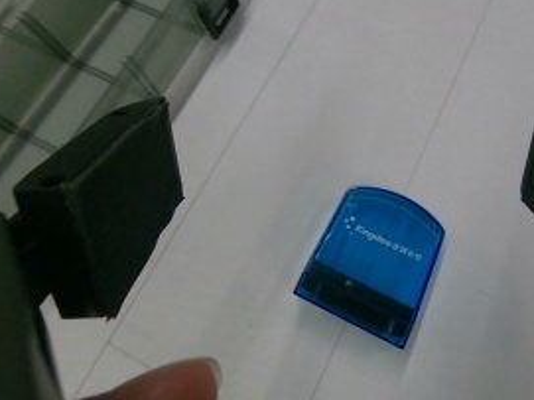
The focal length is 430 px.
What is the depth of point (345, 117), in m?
0.227
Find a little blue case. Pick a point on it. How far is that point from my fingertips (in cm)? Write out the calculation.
Where the fingertips would meet: pixel (342, 145), depth ≈ 10.8 cm
Little blue case: pixel (373, 261), depth ≈ 18.2 cm
Ahead = object depth - fingertip depth = 18.2 - 10.8 = 7.4 cm
Right of the fingertips ≈ 1.7 cm
Down from the fingertips ≈ 4.6 cm
Straight-line distance = √(ahead² + right² + down²) = √(7.4² + 1.7² + 4.6²) = 8.9 cm
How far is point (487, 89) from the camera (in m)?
0.229
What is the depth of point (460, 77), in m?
0.232
